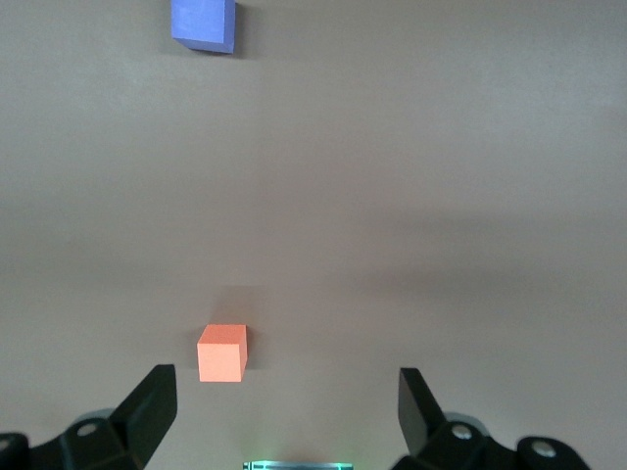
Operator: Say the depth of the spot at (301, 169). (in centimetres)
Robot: Around 53.0 centimetres.
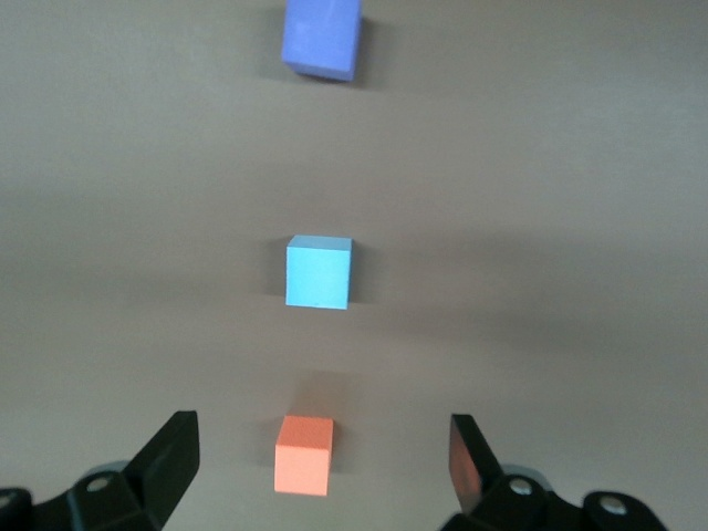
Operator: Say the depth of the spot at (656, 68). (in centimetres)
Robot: Around 41.6 centimetres.
